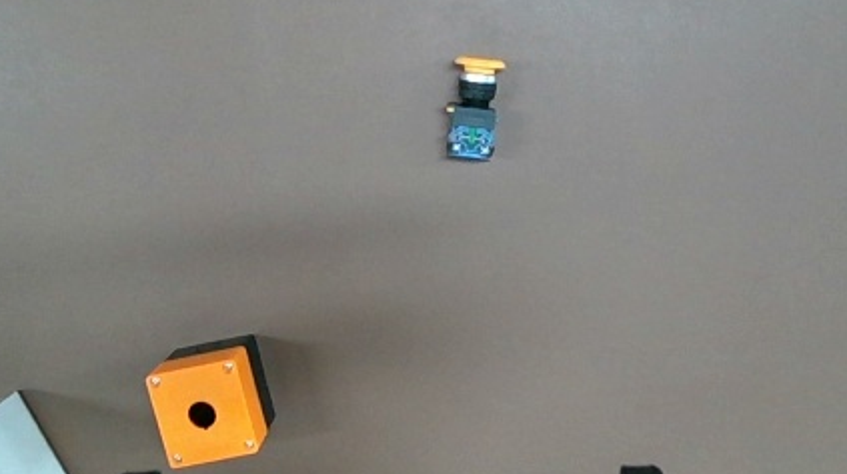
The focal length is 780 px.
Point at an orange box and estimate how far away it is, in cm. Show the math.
Position in the image: (209, 393)
Endpoints: (197, 346), (225, 459)
Size in the image = √((225 - 197)² + (459 - 346)²) = 116 px
True size ≈ 9.0 cm
Distance = focal length · true size / size in the image = 780 · 9.0 / 116 = 60.5 cm
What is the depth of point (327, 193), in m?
0.63
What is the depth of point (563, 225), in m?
0.63
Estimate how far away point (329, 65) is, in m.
0.61
